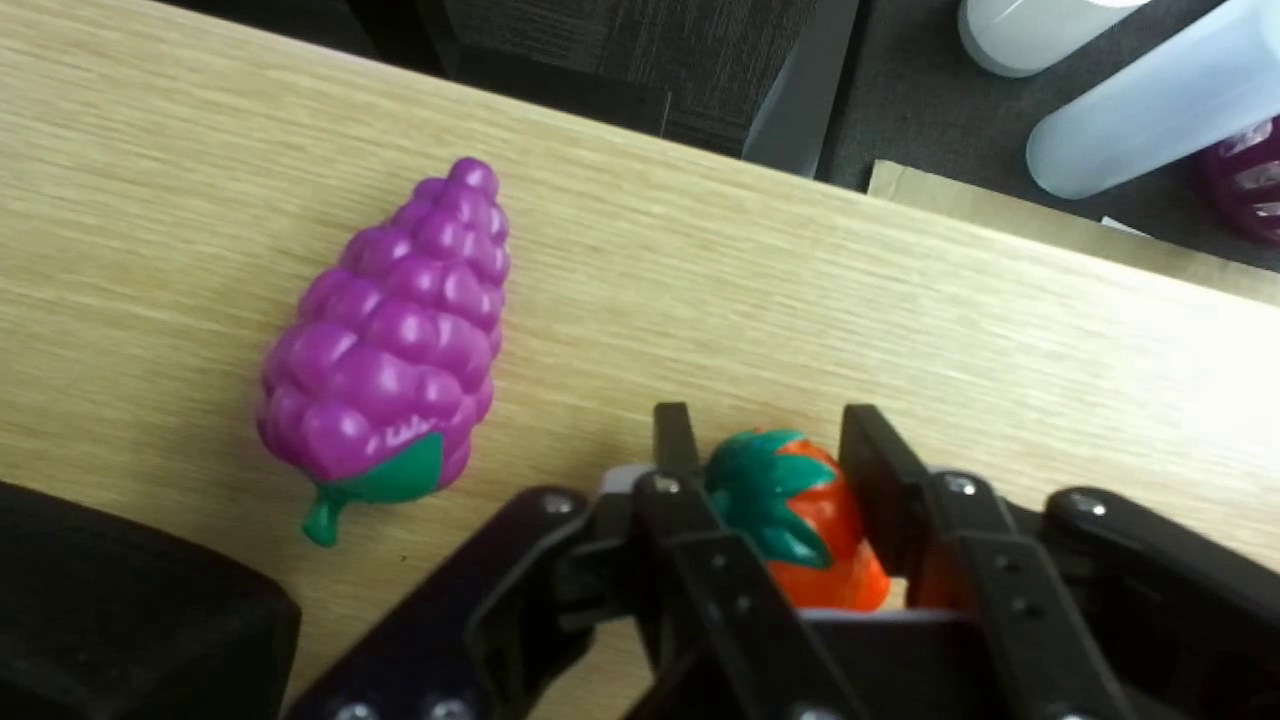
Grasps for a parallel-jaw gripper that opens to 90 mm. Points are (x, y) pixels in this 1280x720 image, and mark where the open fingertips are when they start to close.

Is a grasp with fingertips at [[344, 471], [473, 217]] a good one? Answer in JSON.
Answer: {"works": false, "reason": "slips"}

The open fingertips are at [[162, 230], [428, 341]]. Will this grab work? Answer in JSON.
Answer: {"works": false, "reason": "finger_hits_object"}

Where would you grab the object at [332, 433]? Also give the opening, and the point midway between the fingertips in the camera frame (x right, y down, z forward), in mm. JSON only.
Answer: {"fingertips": [[274, 291], [542, 393]], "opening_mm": 64, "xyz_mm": [-52, -5, 166]}

